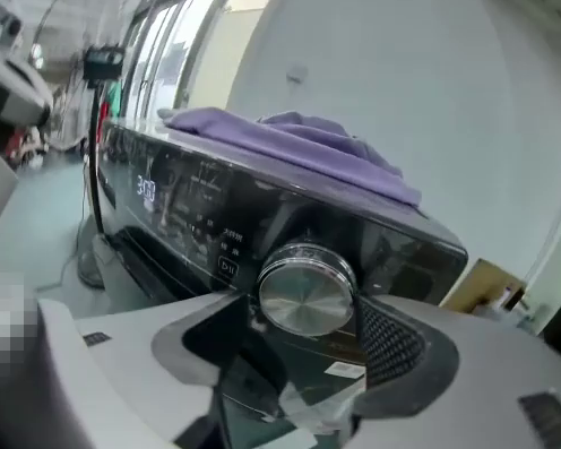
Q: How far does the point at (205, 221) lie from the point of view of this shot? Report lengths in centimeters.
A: 12.6 centimeters
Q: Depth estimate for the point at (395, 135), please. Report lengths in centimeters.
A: 60.0 centimeters
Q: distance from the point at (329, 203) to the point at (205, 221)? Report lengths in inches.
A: 3.6 inches
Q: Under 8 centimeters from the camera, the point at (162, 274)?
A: No
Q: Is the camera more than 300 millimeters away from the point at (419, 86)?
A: Yes
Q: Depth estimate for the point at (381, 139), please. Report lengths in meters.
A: 0.633 meters
